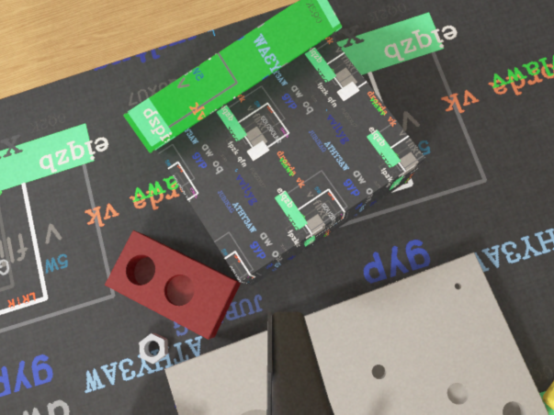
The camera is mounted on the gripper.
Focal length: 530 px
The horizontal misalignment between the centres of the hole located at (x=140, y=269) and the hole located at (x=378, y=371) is 6.3 inches.
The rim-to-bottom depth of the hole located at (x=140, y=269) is 0.6 inches.
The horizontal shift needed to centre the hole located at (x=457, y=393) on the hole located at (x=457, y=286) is 2.5 inches.
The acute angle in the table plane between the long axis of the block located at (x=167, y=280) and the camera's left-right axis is 26 deg.
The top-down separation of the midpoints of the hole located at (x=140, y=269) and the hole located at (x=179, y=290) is 1.1 inches.
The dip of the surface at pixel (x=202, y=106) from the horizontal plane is 27 deg.
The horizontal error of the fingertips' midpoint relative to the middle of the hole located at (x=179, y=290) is 1.9 inches.
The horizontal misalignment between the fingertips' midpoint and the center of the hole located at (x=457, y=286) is 5.1 inches.
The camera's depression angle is 79 deg.
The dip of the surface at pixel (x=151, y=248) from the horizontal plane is 0 deg.
